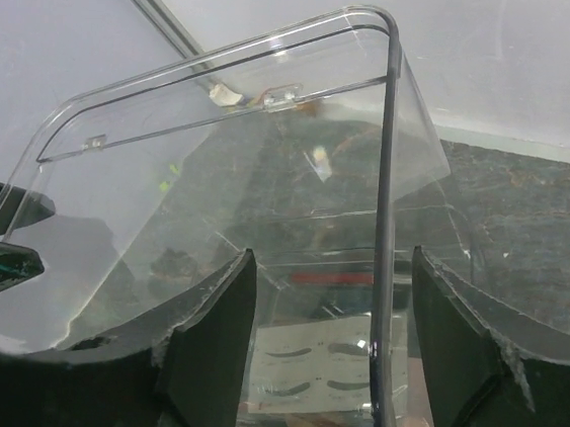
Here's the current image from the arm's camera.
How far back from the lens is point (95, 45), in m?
0.716 meters

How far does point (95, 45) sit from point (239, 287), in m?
0.715 meters

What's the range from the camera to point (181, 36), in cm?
78.3 centimeters

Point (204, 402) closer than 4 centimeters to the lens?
no

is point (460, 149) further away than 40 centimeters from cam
yes

